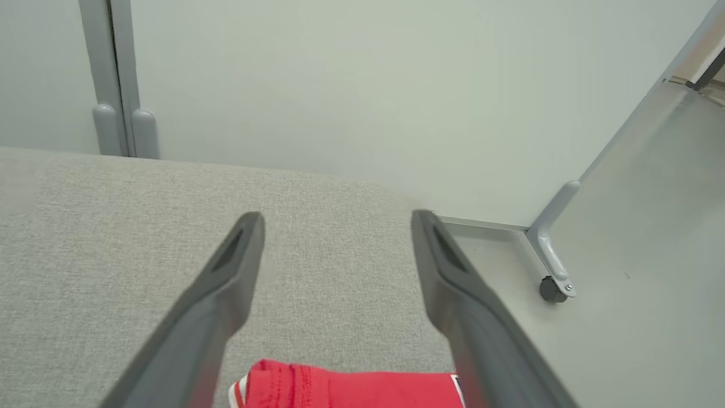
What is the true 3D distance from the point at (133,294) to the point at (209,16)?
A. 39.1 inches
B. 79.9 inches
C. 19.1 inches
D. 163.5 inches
C
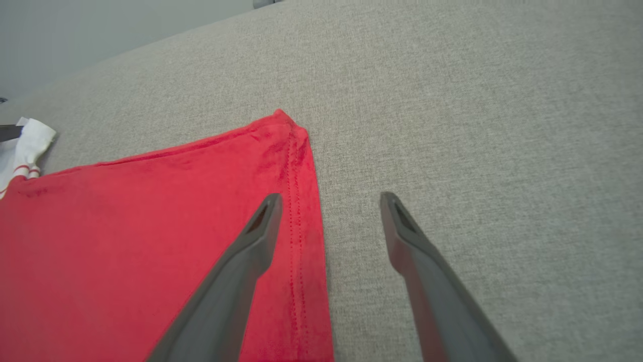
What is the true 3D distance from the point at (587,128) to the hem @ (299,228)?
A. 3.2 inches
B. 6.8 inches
B
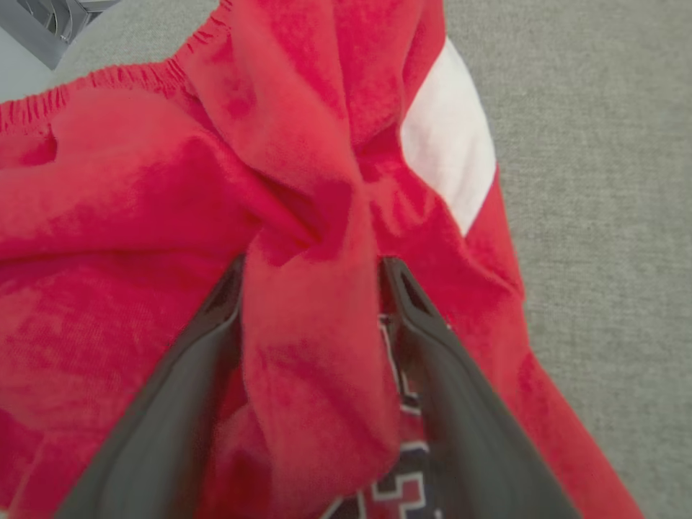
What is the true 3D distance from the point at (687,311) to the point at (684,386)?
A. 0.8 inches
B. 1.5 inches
A
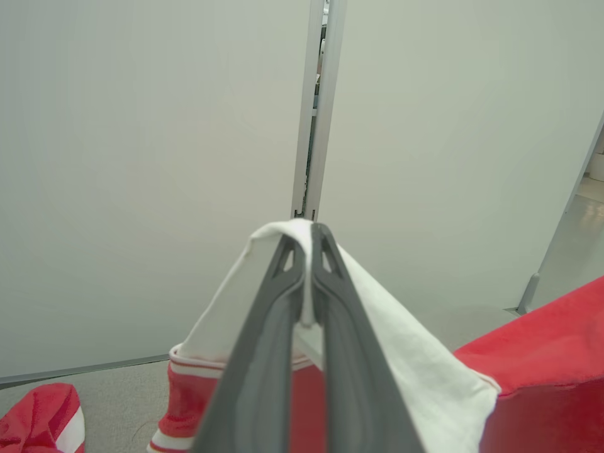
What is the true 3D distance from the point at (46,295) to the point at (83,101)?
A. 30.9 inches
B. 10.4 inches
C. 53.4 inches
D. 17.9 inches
D
